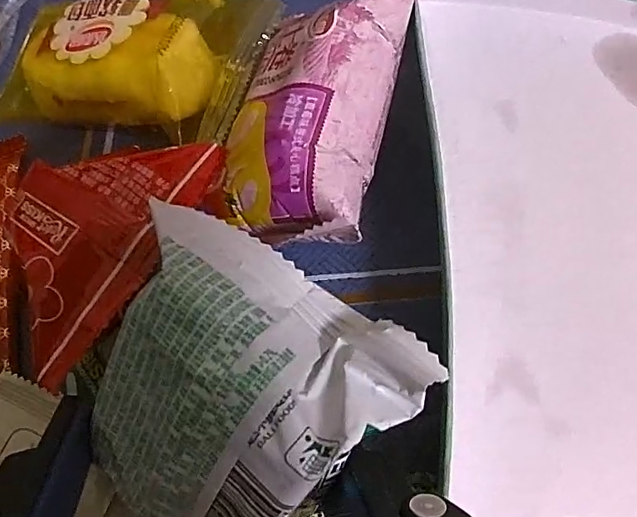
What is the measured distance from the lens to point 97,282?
11.6 centimetres

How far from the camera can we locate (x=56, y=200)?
123mm

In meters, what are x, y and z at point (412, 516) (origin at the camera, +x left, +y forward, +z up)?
(-0.018, 0.077, -0.042)

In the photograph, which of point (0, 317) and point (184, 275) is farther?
point (0, 317)

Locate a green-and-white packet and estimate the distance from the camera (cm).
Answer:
(227, 386), 8.9 cm

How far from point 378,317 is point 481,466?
0.057 meters

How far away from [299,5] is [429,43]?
0.060 metres

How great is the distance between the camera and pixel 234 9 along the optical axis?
0.551 ft

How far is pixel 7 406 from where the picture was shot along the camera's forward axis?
12.5cm

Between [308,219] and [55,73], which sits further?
[55,73]

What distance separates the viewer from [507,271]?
16.1 centimetres

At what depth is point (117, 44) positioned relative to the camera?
0.147 metres

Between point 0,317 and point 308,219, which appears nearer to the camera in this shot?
point 308,219

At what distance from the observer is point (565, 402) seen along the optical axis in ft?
0.479

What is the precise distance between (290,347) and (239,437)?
0.019 metres

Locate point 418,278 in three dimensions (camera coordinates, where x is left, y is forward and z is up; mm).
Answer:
(-33, 164, -6)

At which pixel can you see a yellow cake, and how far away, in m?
[127, 70], 0.151 m

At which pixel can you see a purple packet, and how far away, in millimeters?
(310, 128), 132 millimeters

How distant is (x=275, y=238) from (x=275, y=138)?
0.089ft

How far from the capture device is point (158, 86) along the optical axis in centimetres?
15.7
